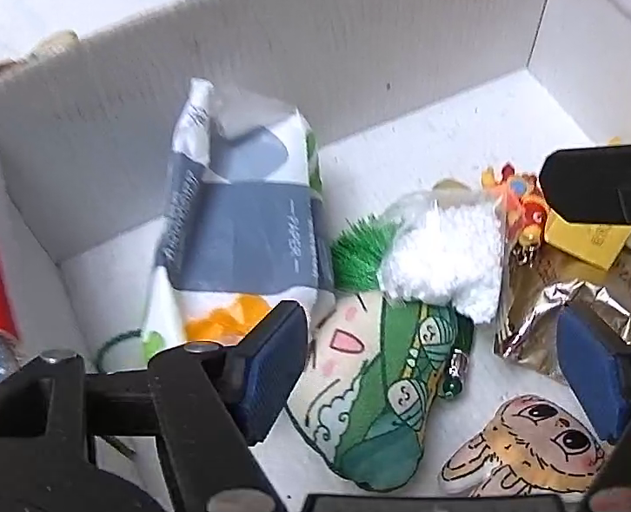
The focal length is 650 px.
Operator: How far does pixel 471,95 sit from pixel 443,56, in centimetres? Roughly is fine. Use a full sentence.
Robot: distance from pixel 443,56 to pixel 471,95 is roughly 4 cm
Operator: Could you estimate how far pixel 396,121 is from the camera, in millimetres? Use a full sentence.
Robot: The camera is separated from pixel 396,121 by 326 mm.
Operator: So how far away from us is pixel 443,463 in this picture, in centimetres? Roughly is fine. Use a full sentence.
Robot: Measured from the camera, pixel 443,463 is 24 cm away.
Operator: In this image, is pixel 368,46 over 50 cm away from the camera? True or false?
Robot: false
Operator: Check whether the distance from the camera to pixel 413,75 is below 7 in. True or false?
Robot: false
